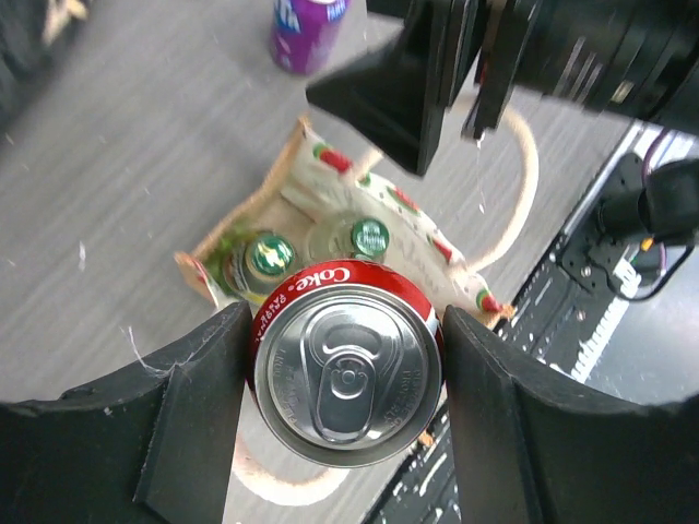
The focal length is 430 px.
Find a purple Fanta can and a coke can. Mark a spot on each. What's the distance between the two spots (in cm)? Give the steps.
Purple Fanta can: pixel (307, 24), depth ≈ 37.4 cm
Coke can: pixel (345, 379), depth ≈ 12.5 cm
Offset in the image plane ≈ 24.7 cm
Depth offset = 37.4 - 12.5 = 24.9 cm
Total distance = √(offset in the image plane² + depth offset²) = √(24.7² + 24.9²) = 35.1 cm
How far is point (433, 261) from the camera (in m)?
0.349
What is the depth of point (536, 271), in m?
0.519
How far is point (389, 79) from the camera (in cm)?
18.5
